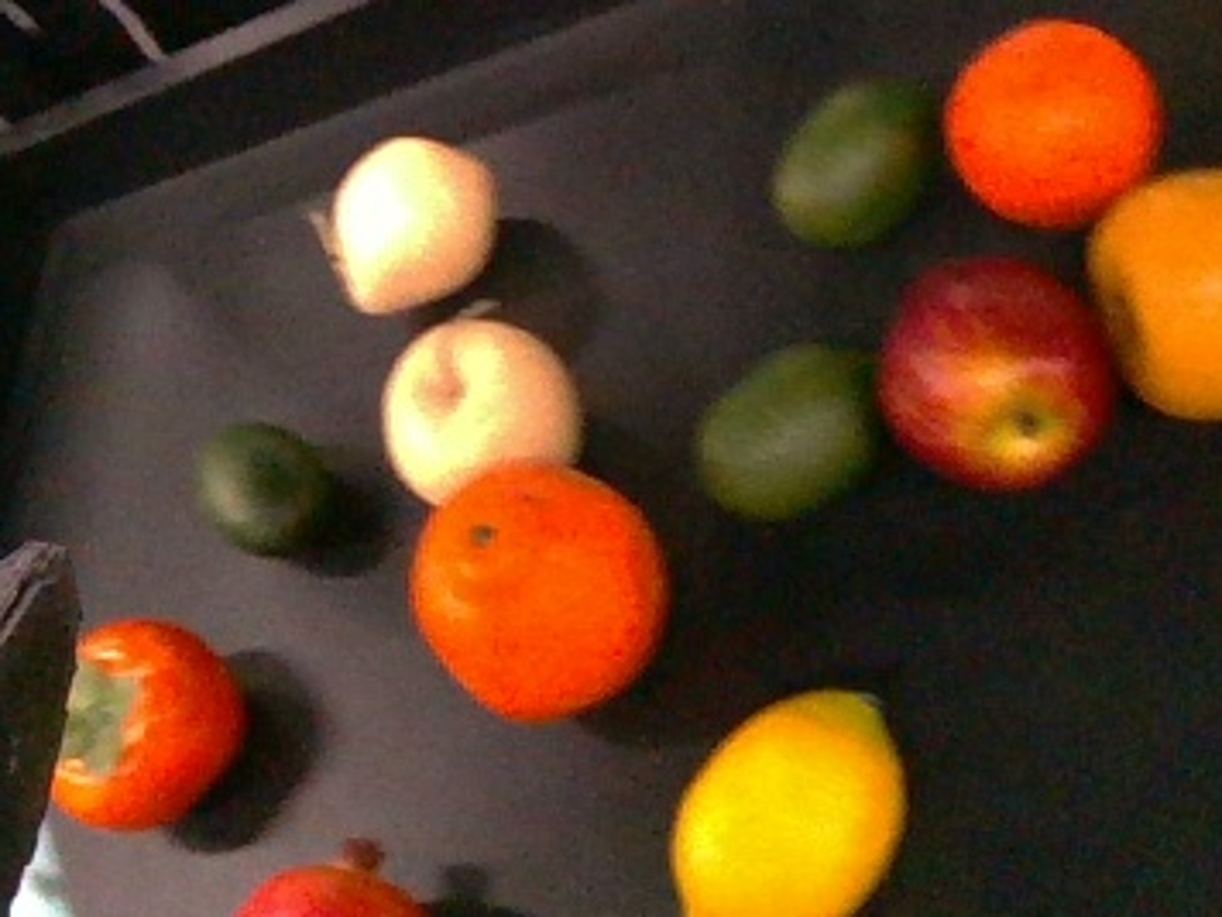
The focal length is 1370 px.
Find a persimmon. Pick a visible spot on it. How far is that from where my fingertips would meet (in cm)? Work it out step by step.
Where the fingertips would meet: pixel (648, 598), depth ≈ 10.0 cm
Persimmon: pixel (145, 716), depth ≈ 57.0 cm
Forward = object depth − fingertip depth = 57.0 − 10.0 = 47.0 cm
Right of the fingertips ≈ -17.3 cm
Down from the fingertips ≈ 15.5 cm
Straight-line distance = √(forward² + right² + down²) = √(47.0² + (-17.3)² + 15.5²) = 52.4 cm
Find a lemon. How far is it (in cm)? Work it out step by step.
Location: (787, 819)
Opposite edges: (674, 822), (904, 822)
Size in pixels = 904 − 674 = 230 px
Real size ≈ 7.4 cm
Depth = focal length × real size ÷ size in pixels = 1370 × 7.4 ÷ 230 = 44.1 cm
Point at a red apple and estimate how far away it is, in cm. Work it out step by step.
Location: (993, 369)
Opposite edges: (877, 376), (1113, 376)
Size in pixels = 1113 − 877 = 236 px
Real size ≈ 8.0 cm
Depth = focal length × real size ÷ size in pixels = 1370 × 8.0 ÷ 236 = 46.4 cm
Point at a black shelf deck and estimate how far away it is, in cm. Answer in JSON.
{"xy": [1096, 894], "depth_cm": 42.5}
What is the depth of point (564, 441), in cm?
57.1
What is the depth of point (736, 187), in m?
0.65
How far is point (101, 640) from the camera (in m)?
0.59
